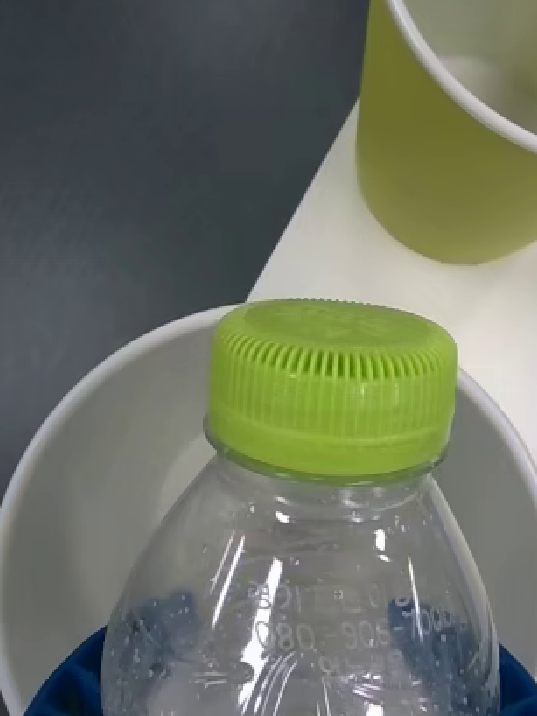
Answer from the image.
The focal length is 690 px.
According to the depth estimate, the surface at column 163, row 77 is 4 feet from the camera.
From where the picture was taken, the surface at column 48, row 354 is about 4 feet away.
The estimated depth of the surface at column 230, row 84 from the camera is 4 feet.
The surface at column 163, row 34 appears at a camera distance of 4 feet.
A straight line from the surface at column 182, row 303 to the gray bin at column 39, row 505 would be 3 feet long.
